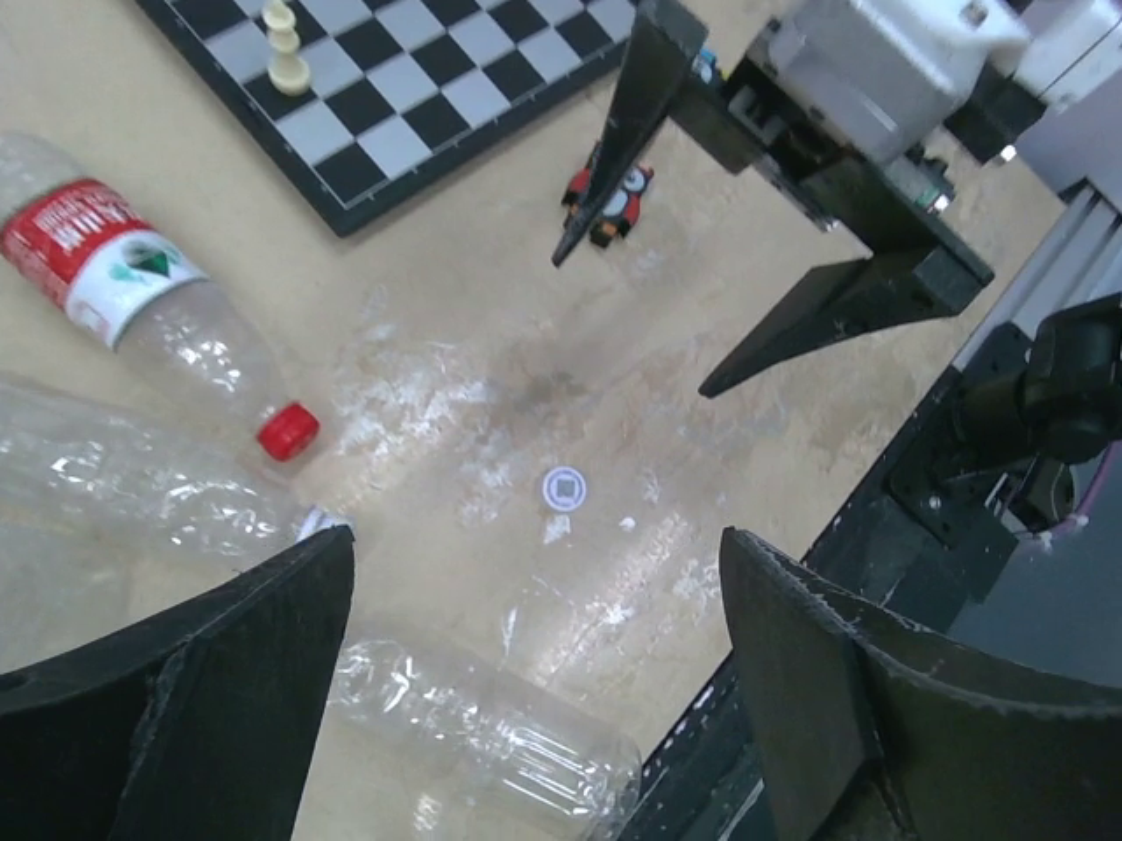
1. Turn this picture upside down. Is the red-labelled bottle at (118, 279) then on the left or right of the red cap at (290, 430)?
Right
2. If the red cap at (290, 430) tows the red-labelled bottle at (118, 279) behind it, which way is the pair heading in the image, left or right?
Right
